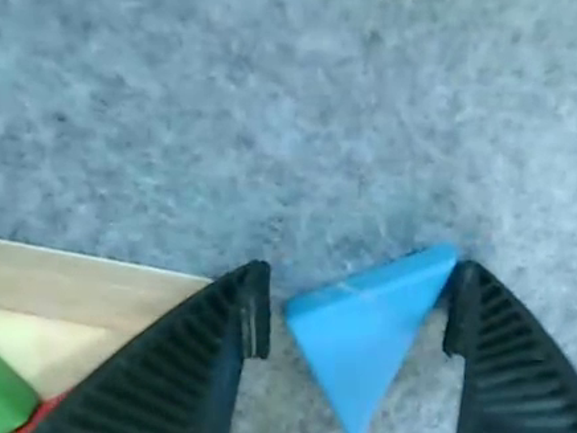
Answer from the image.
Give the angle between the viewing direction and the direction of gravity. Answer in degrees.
~26°
